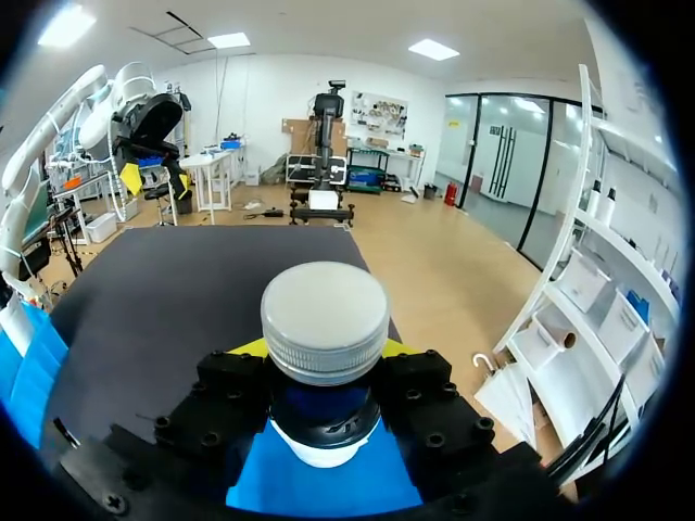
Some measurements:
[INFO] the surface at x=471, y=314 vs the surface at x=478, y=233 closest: the surface at x=471, y=314
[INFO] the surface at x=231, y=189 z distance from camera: 3.31 metres
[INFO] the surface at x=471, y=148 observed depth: 3.20 metres
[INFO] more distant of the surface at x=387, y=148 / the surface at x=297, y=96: the surface at x=387, y=148
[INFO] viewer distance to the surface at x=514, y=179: 2.44 metres
